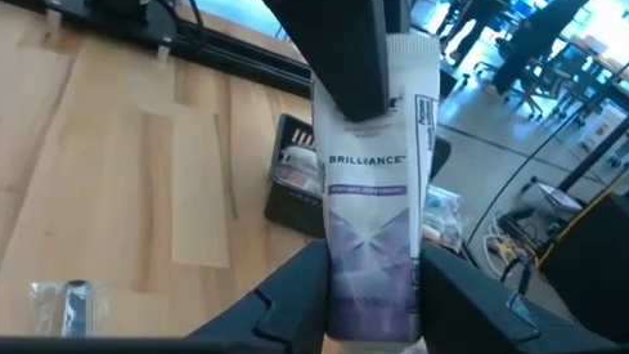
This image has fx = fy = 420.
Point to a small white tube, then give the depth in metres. (373, 213), 0.10 m
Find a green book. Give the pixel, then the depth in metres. not in the image
